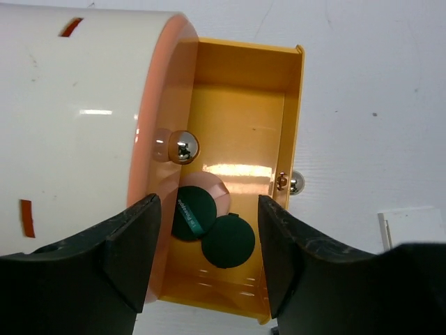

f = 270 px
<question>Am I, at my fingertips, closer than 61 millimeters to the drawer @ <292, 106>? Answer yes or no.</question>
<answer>No</answer>
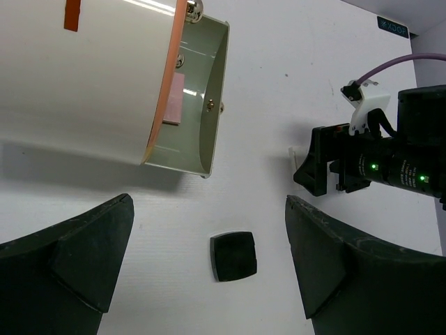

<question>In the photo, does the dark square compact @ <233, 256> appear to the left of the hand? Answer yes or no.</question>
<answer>No</answer>
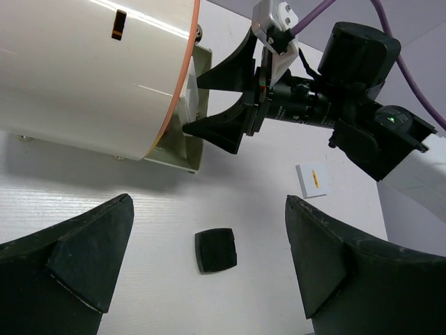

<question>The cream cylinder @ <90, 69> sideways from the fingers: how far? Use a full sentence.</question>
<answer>The lateral move that lines the hand up with the cream cylinder @ <90, 69> is 97 millimeters left.</answer>
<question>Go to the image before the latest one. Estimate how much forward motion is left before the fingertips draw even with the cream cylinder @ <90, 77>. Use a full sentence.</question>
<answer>The remaining forward travel before the fingers are even with the cream cylinder @ <90, 77> is 69 millimeters.</answer>
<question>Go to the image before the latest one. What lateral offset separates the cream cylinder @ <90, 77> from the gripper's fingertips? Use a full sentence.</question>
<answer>The arm's lateral step to align the jaws with the cream cylinder @ <90, 77> is 74 millimeters left.</answer>
